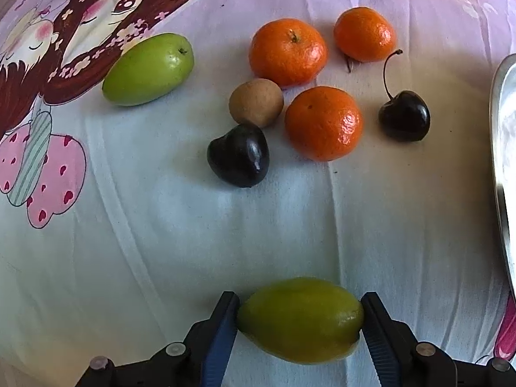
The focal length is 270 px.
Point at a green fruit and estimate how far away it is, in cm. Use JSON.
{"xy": [302, 320], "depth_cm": 9.7}
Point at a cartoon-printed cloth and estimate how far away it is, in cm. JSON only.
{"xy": [95, 233], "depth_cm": 11.9}
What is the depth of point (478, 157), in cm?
13.7
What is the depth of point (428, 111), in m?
0.120
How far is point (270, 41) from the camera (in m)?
0.104
